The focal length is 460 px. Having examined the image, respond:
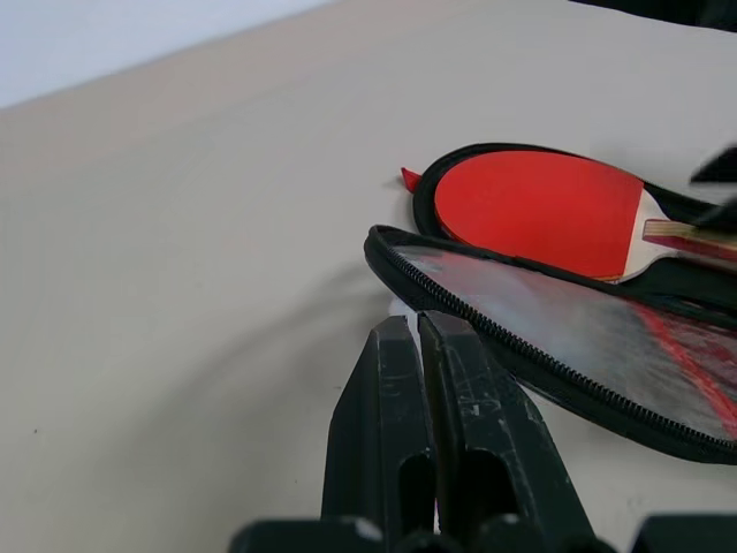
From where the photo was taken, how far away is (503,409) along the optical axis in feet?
0.22

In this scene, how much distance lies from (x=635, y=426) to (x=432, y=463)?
2.72 inches

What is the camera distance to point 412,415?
64 mm

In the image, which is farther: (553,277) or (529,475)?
(553,277)

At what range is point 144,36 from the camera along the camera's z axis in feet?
1.62

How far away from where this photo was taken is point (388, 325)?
0.09 meters

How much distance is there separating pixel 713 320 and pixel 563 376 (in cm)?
15.9

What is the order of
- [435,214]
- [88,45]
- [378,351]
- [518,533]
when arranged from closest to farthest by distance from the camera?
1. [518,533]
2. [378,351]
3. [435,214]
4. [88,45]

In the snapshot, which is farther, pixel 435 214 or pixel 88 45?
pixel 88 45

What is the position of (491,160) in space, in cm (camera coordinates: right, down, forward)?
(8.6, -8.2, 31.6)

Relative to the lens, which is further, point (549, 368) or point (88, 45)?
point (88, 45)

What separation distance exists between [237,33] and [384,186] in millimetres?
376

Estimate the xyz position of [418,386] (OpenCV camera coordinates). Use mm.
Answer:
(8, 17, 70)

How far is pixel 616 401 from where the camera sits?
103 mm

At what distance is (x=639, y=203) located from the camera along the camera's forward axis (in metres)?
0.29

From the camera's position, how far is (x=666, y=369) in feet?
0.52

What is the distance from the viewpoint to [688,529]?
4.9cm

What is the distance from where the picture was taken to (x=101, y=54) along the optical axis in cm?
47.8

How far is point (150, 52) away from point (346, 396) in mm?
568

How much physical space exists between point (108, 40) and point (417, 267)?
515mm

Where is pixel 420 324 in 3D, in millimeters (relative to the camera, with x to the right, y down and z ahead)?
(11, 9, 91)

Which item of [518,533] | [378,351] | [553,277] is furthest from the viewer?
[553,277]
